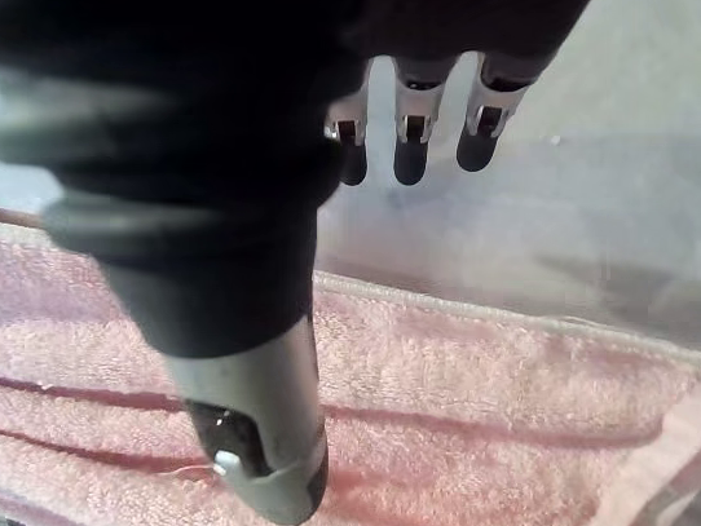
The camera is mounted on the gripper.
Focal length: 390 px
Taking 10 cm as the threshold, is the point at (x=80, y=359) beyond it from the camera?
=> yes
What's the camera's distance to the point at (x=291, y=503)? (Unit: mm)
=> Approximately 75 mm.
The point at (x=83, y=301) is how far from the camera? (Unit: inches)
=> That's 7.3 in.
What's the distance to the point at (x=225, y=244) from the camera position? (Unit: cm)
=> The camera is 5.2 cm from the point at (x=225, y=244).
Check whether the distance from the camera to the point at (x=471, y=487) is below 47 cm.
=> yes
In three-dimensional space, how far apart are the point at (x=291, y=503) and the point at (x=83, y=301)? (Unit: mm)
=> My estimate is 164 mm.
